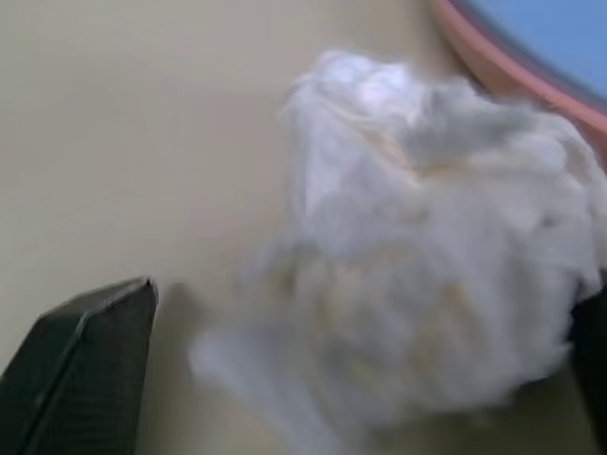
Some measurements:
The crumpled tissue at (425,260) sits 2.8 in from the camera.
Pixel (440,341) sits 2.8 in from the camera.
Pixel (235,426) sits 3.7 in from the camera.
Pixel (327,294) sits 3.0 in from the camera.
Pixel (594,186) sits 3.3 in from the camera.
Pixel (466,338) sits 2.8 in from the camera.
